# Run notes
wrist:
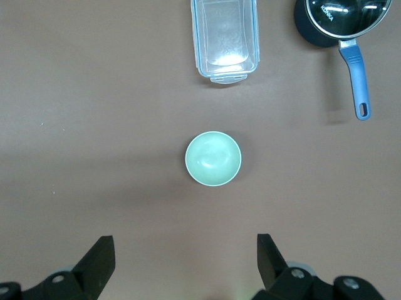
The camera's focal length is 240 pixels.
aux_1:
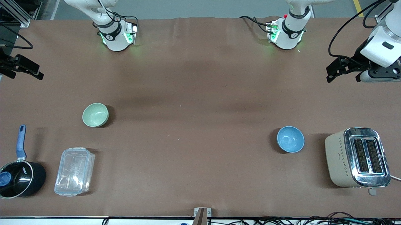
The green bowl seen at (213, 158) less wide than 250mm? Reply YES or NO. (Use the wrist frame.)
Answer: YES.
